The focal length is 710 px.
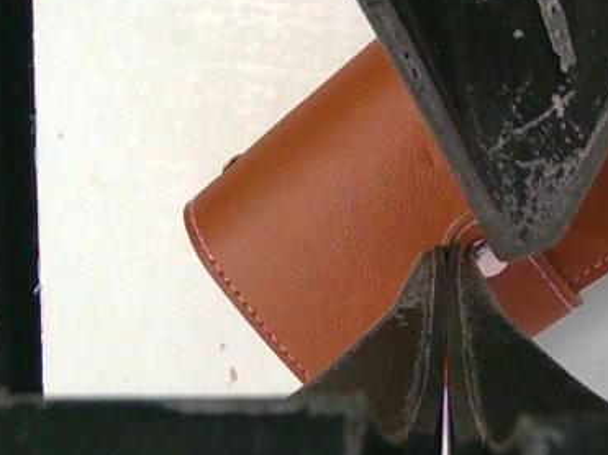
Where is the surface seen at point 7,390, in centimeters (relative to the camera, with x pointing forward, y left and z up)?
(22.8, 8.3, -4.7)

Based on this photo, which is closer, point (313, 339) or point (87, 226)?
point (313, 339)

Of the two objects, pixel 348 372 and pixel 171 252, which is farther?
pixel 171 252

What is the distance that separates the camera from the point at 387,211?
156 mm

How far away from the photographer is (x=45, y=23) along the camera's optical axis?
0.193 m

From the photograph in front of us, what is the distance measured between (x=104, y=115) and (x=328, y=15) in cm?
6.5

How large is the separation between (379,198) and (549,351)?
7.1 cm

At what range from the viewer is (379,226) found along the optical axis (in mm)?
157

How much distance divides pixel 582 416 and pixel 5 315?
18.7cm

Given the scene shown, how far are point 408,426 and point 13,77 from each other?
0.551 feet

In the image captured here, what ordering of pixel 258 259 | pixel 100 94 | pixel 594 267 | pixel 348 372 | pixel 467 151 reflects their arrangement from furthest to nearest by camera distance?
1. pixel 100 94
2. pixel 258 259
3. pixel 594 267
4. pixel 467 151
5. pixel 348 372

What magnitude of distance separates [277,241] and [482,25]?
77mm

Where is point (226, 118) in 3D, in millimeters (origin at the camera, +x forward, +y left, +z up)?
(189, 19, 28)

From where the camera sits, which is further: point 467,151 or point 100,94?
point 100,94

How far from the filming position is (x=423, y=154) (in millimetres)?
150

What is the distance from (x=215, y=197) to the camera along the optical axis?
6.58 inches

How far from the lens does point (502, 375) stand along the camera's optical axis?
8.2 centimetres

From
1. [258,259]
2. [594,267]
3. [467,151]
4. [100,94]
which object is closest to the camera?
[467,151]

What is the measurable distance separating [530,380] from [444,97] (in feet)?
0.156

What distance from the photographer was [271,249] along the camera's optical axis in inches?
6.51

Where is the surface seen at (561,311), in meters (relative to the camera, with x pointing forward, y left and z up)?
(0.148, -0.056, -0.019)

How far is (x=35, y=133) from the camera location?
20.3cm

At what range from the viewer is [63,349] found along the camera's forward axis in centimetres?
22.0
